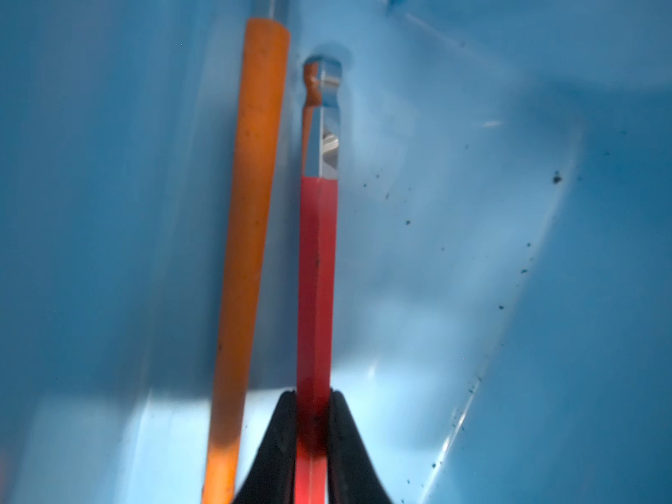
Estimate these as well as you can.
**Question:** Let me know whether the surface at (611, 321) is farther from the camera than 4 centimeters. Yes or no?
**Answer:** Yes

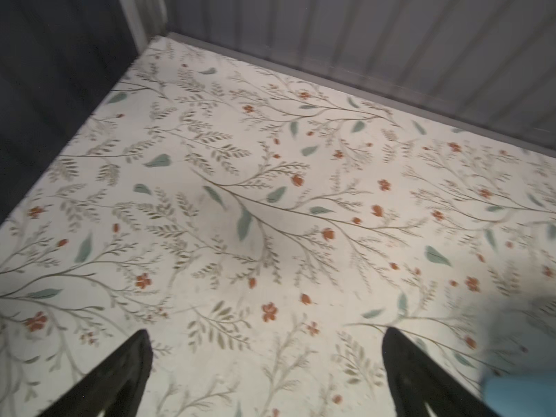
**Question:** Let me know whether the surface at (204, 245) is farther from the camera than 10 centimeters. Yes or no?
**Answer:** Yes

